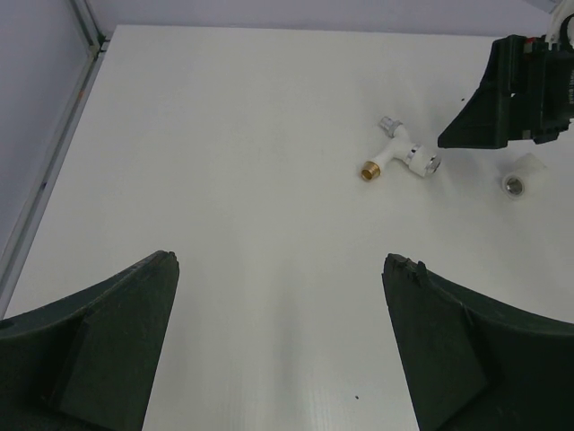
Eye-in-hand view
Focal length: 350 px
From the camera's view, is it untrue that the small white fitting at (526, 179) is not to the left of the white elbow fitting at (421, 161)?

no

In image coordinates where x increases rightward, what sign, negative or positive, does the horizontal displacement from the small white fitting at (526, 179) to the white elbow fitting at (421, 161) have?

negative

